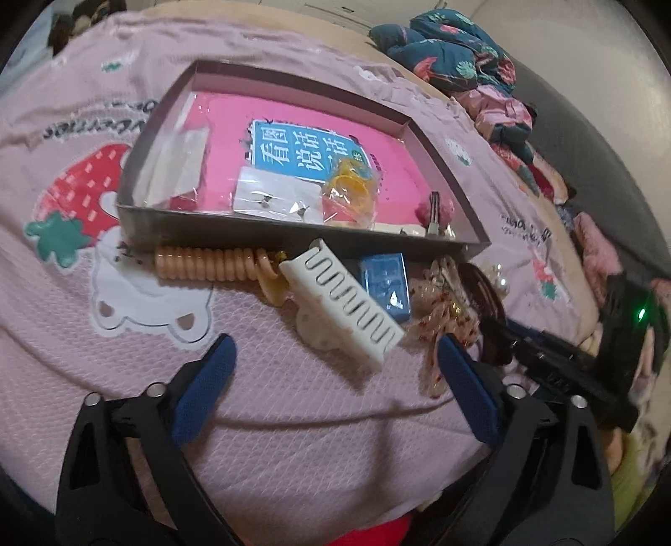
| d(the surface at (268, 159), the surface at (180, 171)) | 81 millimeters |
| estimated 3D distance, the surface at (358, 384) to the surface at (199, 389) | 93 millimeters |
| range to the surface at (358, 384) | 140 millimeters |
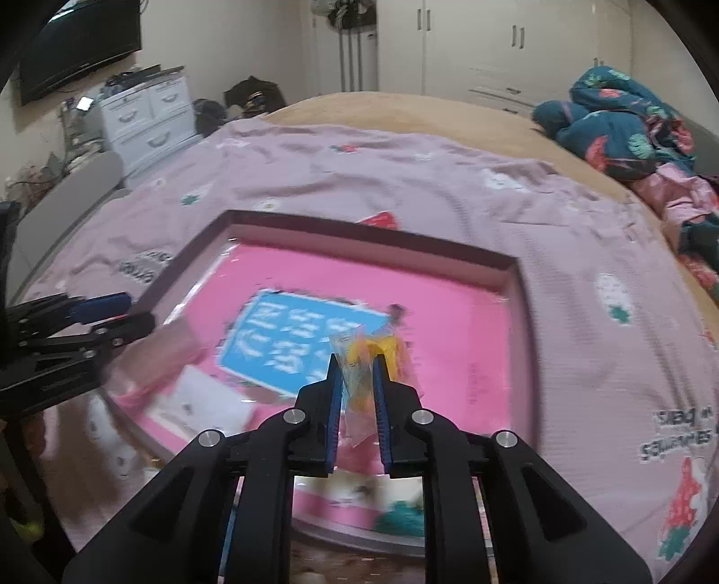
| d(the surface at (296, 511), the surface at (171, 200)) | 456 millimeters |
| estimated 3D distance, the surface at (557, 159) to the surface at (333, 80) | 2932 millimeters |
| range to the surface at (137, 362) | 154 millimeters |
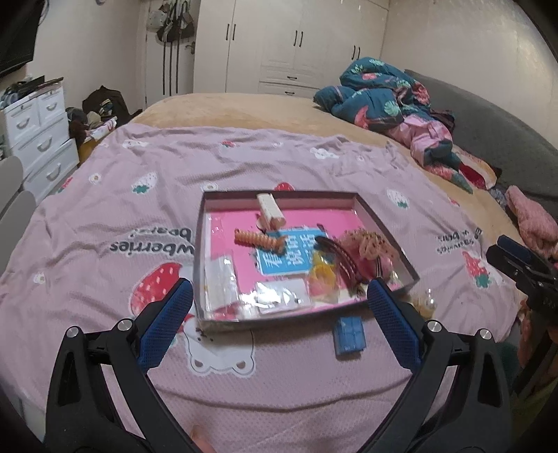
| d(the surface at (342, 63), the surface at (351, 244)) | 2873 millimeters |
| estimated 3D distance, the surface at (347, 268) to the surface at (331, 280) | 36 millimeters |
| range to the surface at (347, 268) | 284 millimeters |
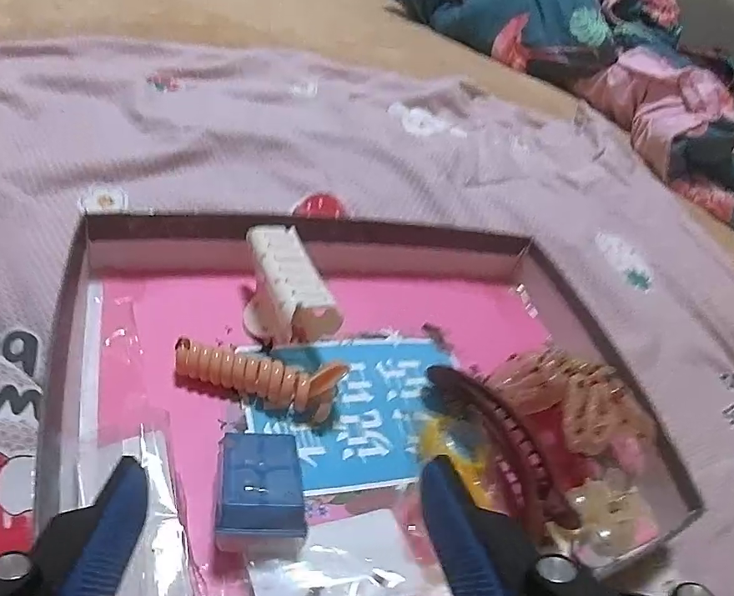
| d(the surface at (401, 122), the surface at (515, 97)) | 444 millimeters |
| estimated 3D distance, the surface at (574, 581) to the surface at (90, 583) | 81 millimeters |
| range to the surface at (515, 97) | 857 millimeters |
